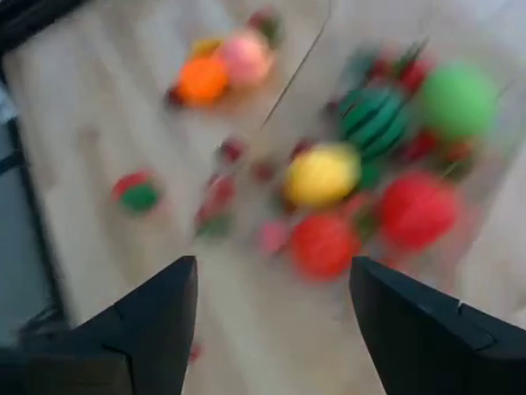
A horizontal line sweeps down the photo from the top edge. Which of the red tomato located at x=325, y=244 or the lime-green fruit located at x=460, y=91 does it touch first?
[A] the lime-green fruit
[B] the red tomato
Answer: A
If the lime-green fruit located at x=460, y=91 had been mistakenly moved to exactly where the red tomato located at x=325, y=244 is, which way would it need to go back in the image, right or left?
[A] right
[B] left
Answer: A
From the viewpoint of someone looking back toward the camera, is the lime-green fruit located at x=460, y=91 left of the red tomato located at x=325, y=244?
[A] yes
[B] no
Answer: A
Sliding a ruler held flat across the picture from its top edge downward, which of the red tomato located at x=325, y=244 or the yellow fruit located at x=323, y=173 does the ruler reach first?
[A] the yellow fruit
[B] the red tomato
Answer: A
